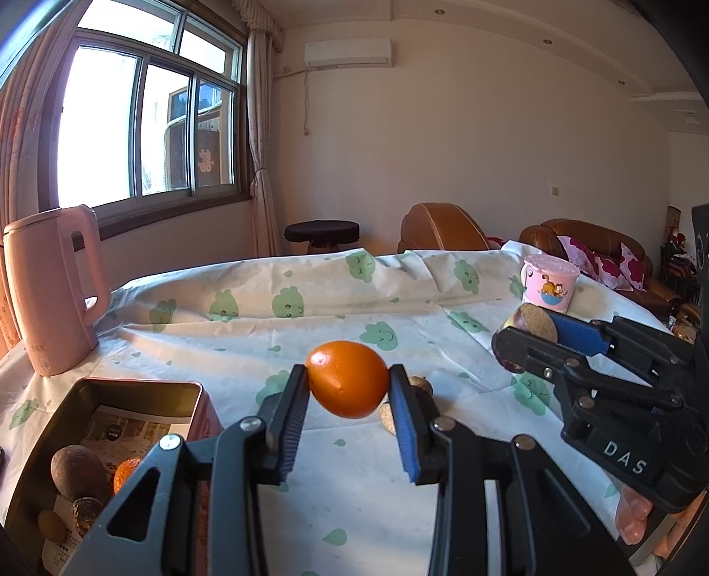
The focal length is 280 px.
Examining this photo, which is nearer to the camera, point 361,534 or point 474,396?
point 361,534

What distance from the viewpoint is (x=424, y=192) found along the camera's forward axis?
2.337 metres

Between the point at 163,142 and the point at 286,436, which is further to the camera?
the point at 163,142

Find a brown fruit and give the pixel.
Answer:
(76, 471)

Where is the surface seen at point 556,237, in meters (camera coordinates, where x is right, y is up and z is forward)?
(1.789, 0.477, 1.923)

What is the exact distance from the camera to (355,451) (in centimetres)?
17.2

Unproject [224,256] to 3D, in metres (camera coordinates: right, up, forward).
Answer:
(-0.948, 0.240, 1.834)

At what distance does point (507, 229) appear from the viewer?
235.7 centimetres

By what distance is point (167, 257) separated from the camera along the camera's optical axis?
1.259 metres

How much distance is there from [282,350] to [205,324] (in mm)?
120

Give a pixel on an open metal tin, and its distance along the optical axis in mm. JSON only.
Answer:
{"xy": [132, 391], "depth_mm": 162}

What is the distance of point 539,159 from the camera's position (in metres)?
2.046

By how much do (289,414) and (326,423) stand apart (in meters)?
0.133

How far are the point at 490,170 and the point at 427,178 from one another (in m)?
0.631

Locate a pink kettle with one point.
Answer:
[51, 288]

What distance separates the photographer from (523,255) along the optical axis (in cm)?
48.9

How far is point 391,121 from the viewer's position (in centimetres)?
212.6

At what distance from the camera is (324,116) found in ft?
7.081

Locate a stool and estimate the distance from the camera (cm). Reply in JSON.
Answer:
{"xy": [322, 232], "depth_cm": 199.5}

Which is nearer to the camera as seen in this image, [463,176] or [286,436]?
[286,436]

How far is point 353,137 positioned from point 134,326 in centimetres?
240.5
